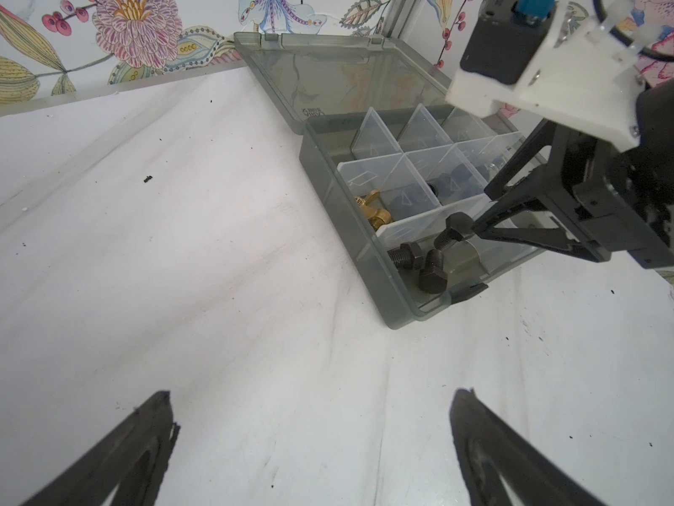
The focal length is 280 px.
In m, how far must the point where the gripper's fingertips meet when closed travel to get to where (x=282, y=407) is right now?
0.11

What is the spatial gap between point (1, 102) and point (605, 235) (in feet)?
1.55

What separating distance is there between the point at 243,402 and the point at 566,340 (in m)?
0.32

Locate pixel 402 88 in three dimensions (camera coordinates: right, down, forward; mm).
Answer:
(100, -239, 445)

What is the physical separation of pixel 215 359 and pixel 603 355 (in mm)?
381

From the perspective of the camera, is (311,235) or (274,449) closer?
(274,449)

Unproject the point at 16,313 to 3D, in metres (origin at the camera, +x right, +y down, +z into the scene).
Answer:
(-0.200, 0.036, 0.161)

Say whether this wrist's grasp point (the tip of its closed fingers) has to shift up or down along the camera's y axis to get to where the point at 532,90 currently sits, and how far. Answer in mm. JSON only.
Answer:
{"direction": "up", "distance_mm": 121}

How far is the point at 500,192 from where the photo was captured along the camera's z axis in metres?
0.23

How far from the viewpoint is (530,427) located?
0.25 metres

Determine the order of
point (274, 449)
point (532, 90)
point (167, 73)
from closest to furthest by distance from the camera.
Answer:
point (532, 90) → point (274, 449) → point (167, 73)

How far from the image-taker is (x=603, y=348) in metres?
0.33

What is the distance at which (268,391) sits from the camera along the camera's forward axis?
0.19 meters

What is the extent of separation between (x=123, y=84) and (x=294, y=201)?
0.736 ft

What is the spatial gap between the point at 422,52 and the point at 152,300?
0.63 m

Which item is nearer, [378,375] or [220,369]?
[220,369]

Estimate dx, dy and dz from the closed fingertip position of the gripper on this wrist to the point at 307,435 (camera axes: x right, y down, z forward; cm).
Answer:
(-1.2, 6.5, 9.4)

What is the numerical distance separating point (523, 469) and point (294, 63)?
0.44 meters

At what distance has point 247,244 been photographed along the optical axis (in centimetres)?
23.7

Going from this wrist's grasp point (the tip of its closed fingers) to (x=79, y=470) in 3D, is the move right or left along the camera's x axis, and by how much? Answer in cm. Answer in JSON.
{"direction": "left", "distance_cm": 5.0}

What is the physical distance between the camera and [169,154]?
252mm

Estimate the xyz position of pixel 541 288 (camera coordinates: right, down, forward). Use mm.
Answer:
(225, 37, 337)

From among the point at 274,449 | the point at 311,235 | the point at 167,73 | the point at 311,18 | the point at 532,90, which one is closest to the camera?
the point at 532,90

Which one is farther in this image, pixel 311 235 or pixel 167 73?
pixel 167 73

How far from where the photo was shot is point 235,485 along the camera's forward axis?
16.4 cm

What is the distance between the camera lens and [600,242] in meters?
0.16

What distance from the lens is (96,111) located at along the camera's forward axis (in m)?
0.24
